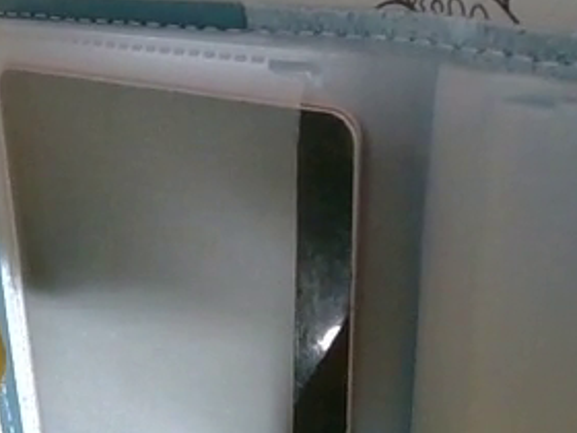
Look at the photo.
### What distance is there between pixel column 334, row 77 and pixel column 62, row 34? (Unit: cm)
4.7 cm.

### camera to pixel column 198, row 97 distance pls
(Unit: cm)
9.6 cm.

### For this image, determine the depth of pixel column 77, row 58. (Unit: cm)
10.9 cm.

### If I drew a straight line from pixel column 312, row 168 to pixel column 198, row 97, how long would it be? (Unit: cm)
1.8 cm.

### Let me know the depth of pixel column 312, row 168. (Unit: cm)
8.8 cm.

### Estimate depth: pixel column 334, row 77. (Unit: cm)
8.4 cm.

